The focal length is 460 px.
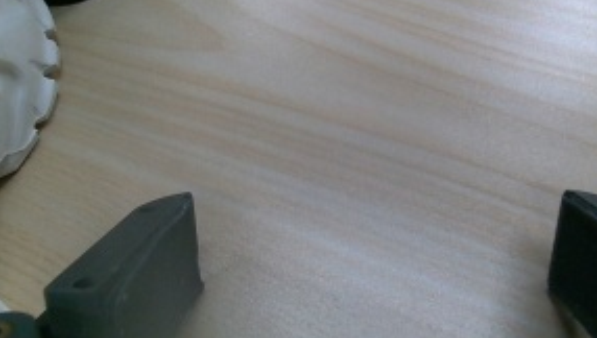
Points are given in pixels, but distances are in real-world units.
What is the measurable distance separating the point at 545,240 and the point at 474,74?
0.05m

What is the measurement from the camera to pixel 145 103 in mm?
135

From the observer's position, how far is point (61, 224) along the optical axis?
0.12 meters

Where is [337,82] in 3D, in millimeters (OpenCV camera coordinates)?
(12, -25, 133)

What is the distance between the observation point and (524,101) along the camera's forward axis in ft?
0.41

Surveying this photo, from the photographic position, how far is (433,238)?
106 mm

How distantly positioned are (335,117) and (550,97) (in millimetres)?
61

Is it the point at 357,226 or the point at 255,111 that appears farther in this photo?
the point at 255,111

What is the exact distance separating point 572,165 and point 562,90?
0.082 ft

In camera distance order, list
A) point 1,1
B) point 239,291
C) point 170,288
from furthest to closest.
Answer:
point 1,1, point 239,291, point 170,288

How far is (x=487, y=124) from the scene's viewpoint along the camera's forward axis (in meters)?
0.12

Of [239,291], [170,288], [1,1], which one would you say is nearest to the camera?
[170,288]

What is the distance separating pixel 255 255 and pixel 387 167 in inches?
1.58

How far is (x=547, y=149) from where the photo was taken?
116 millimetres

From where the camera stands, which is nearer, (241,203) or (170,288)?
(170,288)

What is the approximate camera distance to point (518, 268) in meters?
0.10

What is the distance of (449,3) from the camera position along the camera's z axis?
0.478ft

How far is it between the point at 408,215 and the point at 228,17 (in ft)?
0.29

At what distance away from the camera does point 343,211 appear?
112 mm

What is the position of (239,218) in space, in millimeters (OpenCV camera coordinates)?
(-14, 12, 113)

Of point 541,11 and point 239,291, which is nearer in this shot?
point 239,291

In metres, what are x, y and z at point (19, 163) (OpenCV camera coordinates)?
(-0.073, -0.001, 0.125)

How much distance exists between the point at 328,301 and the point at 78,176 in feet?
0.24
